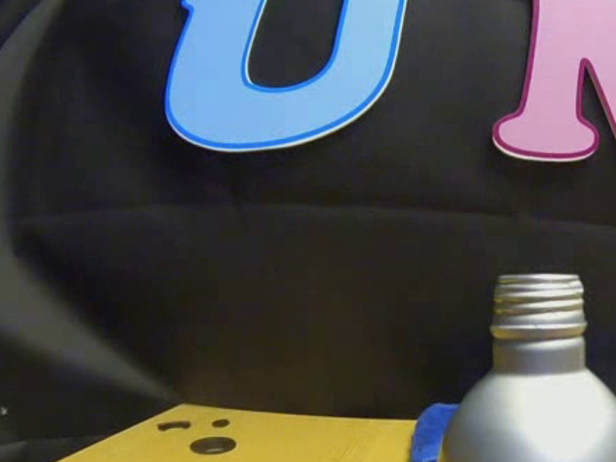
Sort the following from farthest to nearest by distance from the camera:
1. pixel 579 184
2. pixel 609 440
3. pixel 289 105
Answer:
pixel 289 105, pixel 579 184, pixel 609 440

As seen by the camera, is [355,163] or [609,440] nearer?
[609,440]

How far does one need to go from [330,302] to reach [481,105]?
0.804 ft

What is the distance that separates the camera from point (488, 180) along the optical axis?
0.375 meters

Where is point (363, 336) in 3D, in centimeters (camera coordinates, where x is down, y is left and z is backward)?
(11.2, -5.1, -41.7)

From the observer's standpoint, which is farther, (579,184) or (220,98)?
(220,98)

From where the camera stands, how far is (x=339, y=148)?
40.8 centimetres

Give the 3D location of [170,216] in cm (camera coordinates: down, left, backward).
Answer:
(-2.4, 15.1, -46.2)

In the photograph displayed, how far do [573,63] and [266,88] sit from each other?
0.942ft

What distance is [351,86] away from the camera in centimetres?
39.8

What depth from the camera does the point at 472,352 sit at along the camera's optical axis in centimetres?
38.8

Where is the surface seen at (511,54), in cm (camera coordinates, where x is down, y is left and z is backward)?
(-19.3, -16.1, -36.4)

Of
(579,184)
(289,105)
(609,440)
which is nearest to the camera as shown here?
(609,440)

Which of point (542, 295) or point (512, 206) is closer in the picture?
point (542, 295)

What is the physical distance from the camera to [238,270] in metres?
0.446

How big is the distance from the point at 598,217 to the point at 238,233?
1.123ft

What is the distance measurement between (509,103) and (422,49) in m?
0.103

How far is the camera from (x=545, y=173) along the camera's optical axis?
0.361m

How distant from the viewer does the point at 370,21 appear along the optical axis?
39.4 cm

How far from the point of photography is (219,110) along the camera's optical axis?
0.436 m

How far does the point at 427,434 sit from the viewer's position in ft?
1.036

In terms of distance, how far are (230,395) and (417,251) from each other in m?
0.275

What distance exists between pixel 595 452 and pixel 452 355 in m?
0.339
